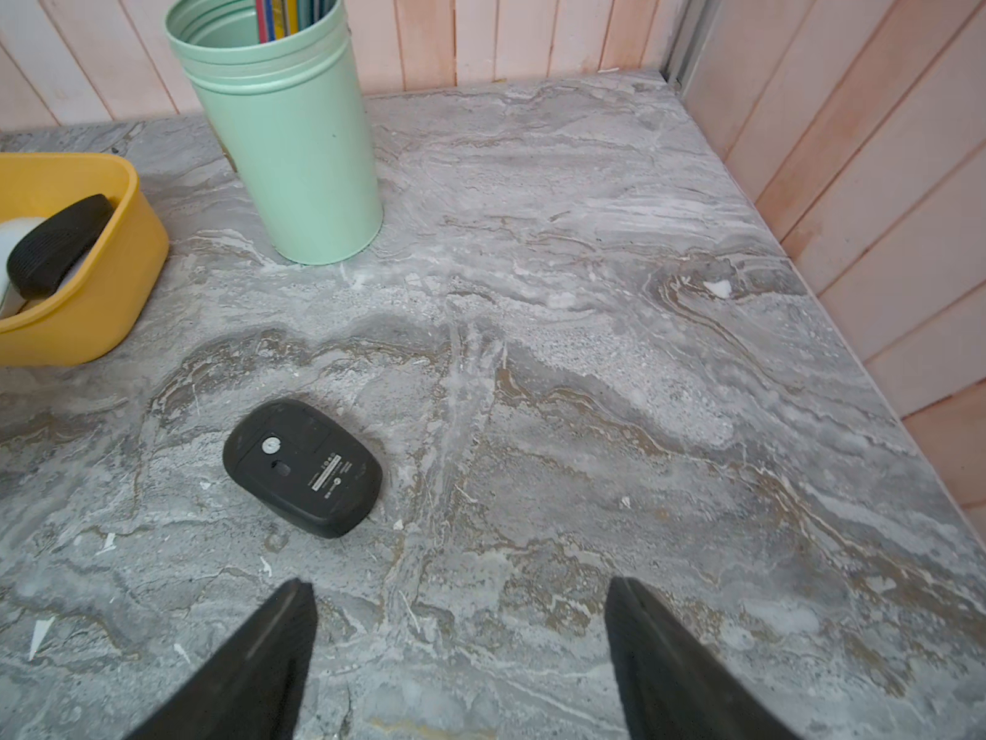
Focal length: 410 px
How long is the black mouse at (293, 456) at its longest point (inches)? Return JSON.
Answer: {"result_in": 3.8}
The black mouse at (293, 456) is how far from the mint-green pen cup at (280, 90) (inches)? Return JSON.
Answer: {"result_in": 8.3}
